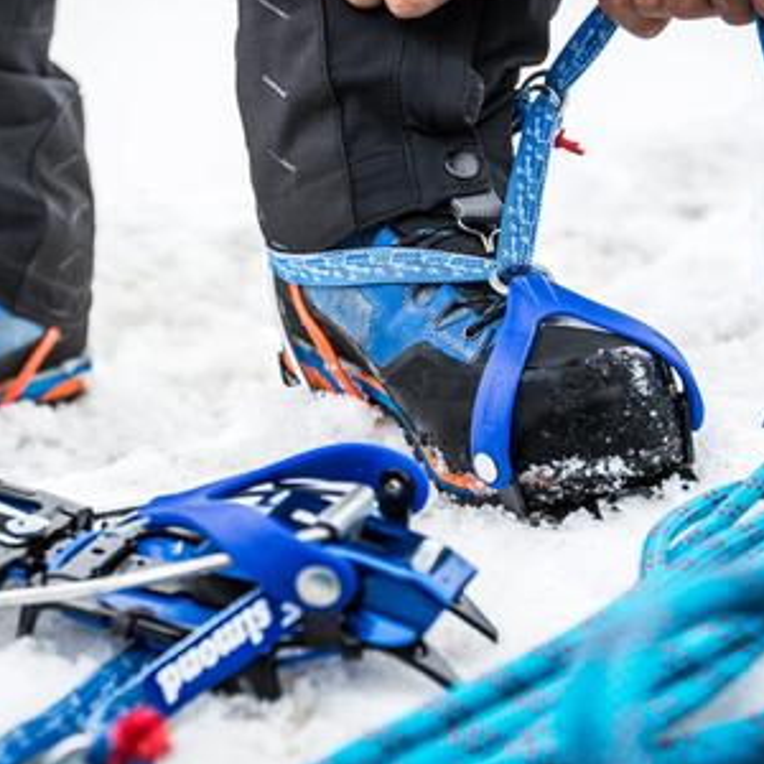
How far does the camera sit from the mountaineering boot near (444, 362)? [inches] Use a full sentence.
The mountaineering boot near (444, 362) has a depth from the camera of 35.3 in.
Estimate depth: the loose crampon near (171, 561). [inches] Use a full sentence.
The image puts the loose crampon near (171, 561) at a depth of 29.1 in.
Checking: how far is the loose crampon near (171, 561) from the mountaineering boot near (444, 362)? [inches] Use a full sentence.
A straight line from the loose crampon near (171, 561) to the mountaineering boot near (444, 362) would be 8.8 in long.
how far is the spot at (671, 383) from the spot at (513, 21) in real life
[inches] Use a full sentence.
The actual distance between the spot at (513, 21) and the spot at (671, 383) is close to 9.5 in.
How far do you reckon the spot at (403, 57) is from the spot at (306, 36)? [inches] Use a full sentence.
The distance separating the spot at (403, 57) and the spot at (306, 36) is roughly 2.3 in.
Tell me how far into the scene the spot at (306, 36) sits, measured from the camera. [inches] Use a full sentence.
From the lens, the spot at (306, 36) is about 37.4 in away.
